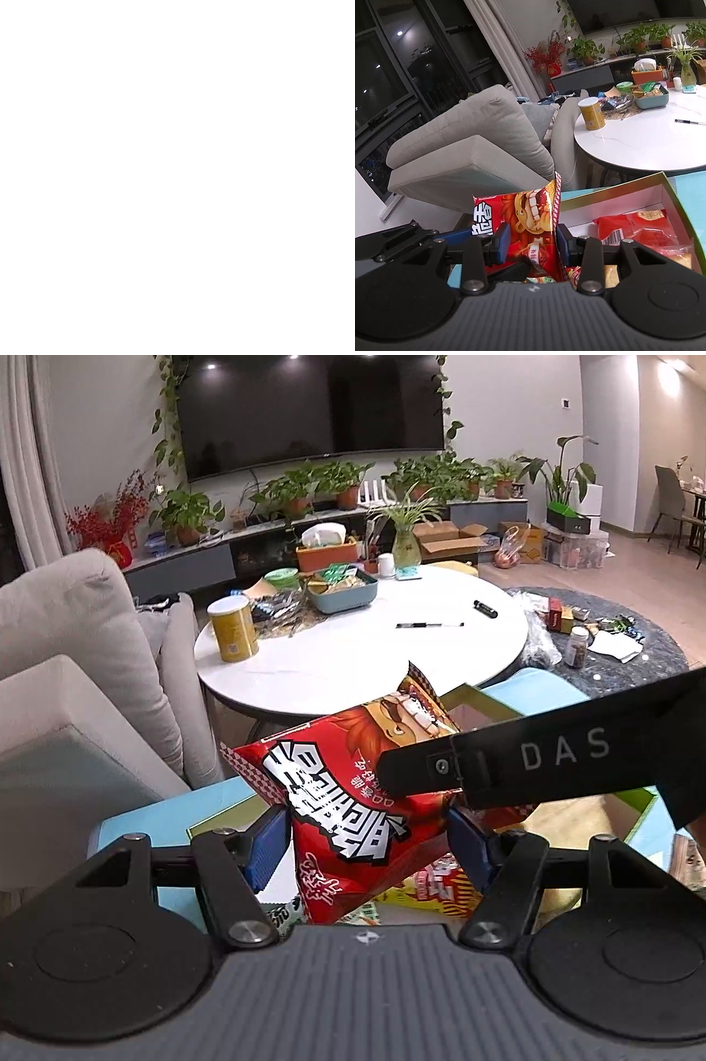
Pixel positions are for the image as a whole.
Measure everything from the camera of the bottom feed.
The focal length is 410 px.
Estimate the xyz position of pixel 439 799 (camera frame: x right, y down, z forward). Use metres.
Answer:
(0.031, 0.033, 0.143)

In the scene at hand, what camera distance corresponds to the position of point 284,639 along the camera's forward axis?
0.849 meters

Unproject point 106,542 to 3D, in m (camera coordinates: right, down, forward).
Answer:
(-1.333, -0.899, 1.761)

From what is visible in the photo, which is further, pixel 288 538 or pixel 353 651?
pixel 288 538

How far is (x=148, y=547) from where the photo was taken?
6.245ft

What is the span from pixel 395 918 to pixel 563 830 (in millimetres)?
129

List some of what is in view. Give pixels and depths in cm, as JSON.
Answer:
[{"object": "red bag", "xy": [346, 807], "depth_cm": 14.4}]

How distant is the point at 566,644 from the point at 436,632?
355 mm

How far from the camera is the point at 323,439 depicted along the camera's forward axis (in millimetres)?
1971

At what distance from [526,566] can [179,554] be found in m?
2.091

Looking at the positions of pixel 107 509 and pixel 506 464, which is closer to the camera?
pixel 107 509

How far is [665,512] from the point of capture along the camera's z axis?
9.594 ft

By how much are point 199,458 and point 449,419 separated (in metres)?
1.584

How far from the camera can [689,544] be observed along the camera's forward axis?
10.161 feet

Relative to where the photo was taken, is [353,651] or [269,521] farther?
[269,521]

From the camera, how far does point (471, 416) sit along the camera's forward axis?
85.05 inches

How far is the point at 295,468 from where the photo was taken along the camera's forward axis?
6.711 ft

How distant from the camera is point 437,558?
6.792 ft
